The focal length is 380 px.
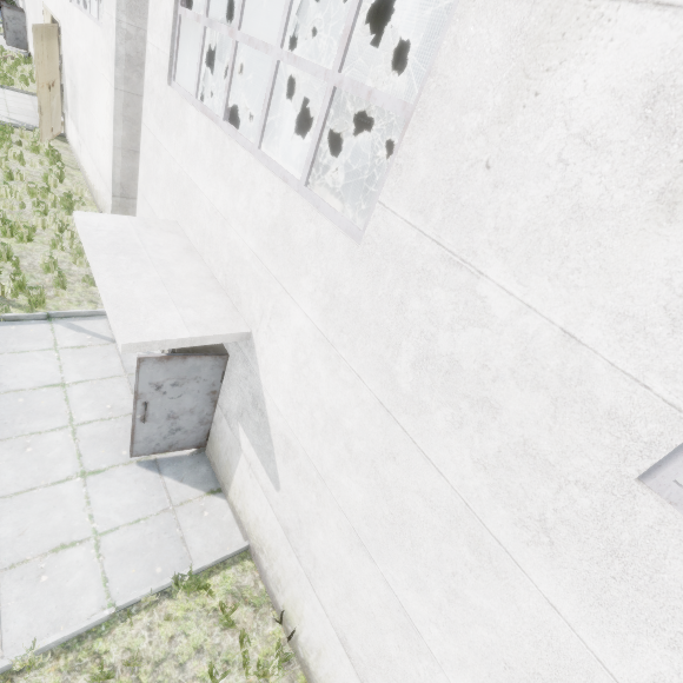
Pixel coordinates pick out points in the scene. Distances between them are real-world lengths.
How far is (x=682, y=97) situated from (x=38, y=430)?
804 centimetres

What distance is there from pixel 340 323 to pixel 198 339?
1.95 meters

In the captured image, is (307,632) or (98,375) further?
(98,375)

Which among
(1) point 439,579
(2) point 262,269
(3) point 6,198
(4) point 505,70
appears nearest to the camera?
(4) point 505,70

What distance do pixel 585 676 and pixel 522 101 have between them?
3.30 metres

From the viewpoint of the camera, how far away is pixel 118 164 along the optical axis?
10.0 meters

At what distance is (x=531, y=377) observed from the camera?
2.24m

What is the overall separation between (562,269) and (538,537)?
1611 millimetres

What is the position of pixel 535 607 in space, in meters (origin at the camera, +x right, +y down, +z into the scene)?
(1.21, 1.66, 2.38)

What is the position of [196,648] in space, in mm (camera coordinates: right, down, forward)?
(-1775, 3738, 4606)

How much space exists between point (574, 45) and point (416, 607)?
13.0 feet

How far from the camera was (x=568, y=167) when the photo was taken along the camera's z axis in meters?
1.98

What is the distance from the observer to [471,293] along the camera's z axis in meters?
2.48

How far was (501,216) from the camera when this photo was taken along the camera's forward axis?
228cm

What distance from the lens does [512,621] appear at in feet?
8.22

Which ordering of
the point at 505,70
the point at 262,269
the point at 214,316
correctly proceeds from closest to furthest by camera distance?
1. the point at 505,70
2. the point at 262,269
3. the point at 214,316

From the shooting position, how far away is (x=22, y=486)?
5.29 meters

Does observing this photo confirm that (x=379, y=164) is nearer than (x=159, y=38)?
No

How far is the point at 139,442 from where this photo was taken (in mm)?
5915

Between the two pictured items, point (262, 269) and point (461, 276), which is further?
point (262, 269)

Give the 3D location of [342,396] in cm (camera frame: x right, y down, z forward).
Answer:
(0, 52, 362)

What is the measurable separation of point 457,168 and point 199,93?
5014mm

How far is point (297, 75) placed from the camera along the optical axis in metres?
8.50
